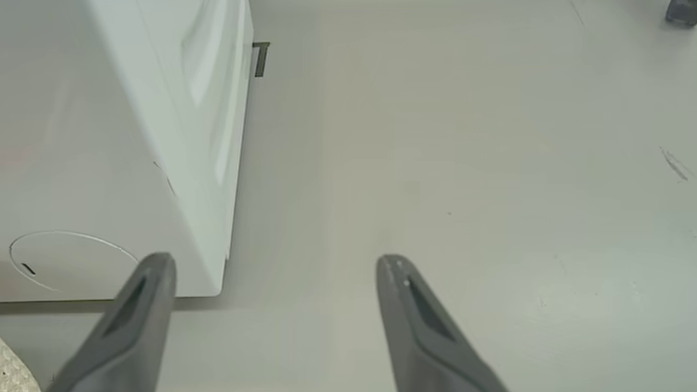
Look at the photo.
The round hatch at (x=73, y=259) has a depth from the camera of 14.7 inches.
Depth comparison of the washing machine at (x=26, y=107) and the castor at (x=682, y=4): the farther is the castor.
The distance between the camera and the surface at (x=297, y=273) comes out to 19.2 inches.
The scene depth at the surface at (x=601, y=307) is 18.6 inches.
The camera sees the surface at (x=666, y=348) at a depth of 17.7 inches.
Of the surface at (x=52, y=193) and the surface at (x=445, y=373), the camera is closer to the surface at (x=445, y=373).
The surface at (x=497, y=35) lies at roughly 28.8 inches from the camera.
